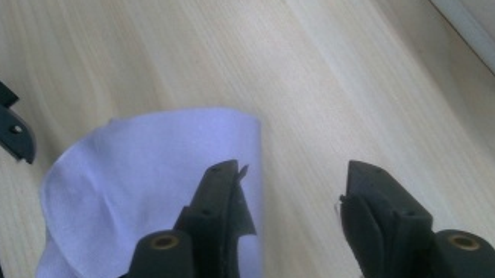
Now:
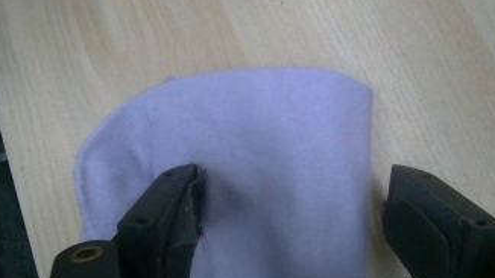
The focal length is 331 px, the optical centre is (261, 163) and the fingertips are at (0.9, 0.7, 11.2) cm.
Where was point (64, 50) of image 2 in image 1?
[27, 103]
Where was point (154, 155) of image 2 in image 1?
[102, 178]
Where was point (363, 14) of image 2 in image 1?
[256, 67]
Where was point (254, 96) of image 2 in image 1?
[177, 129]
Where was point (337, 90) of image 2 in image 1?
[232, 120]
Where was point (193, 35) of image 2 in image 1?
[132, 88]
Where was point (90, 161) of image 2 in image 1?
[52, 184]
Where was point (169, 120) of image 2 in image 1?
[113, 150]
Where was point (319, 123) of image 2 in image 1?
[219, 144]
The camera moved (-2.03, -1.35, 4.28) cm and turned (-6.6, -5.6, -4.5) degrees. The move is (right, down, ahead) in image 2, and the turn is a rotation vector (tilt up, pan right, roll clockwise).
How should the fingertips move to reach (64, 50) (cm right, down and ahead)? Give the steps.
In image 1: (27, 103)
Lens distortion: small, but the shift is too small to rely on once the turn is undone
Depth by eye ≈ 14.3 cm
Right of the camera = (x − centre x) × depth / focal length = (64 − 261) × 14.3 / 331 = -8.5 cm
Down from the camera = (y − centre y) × depth / focal length = (50 − 163) × 14.3 / 331 = -4.9 cm
Offset = (right, down, depth) − fingertips = (-8.5, -4.9, 14.3) − (0.9, 0.7, 11.2) = (-9.4, -5.6, 3.1) cm
Would the fingertips close on that exact spot? no
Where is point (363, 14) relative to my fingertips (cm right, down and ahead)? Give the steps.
In image 1: (256, 67)
Lens distortion: small
With the camera's turn undone = (256, 67) rotated by (6.6, 5.6, 4.5) degrees = (298, 25)
Parallax in x = 298 − 363 = -65 px
Pixels from centre = 298 − 261 = 37 px
Depth = (focal length × move right − pixels from centre × move ahead) / parallax = (331 × (-2.03) − 37 × 4.28) / (-65) = (-671.93 − 158.36) / (-65) = -830.29 / (-65) = 12.8 cm
Right of the camera = (x − centre x) × depth / focal length = (363 − 261) × 12.8 / 331 = 3.9 cm
Down from the camera = (y − centre y) × depth / focal length = (14 − 163) × 12.8 / 331 = -5.8 cm
Offset = (right, down, depth) − fingertips = (3.9, -5.8, 12.8) − (0.9, 0.7, 11.2) = (3.0, -6.5, 1.6) cm
Would the fingertips close on that exact spot? no
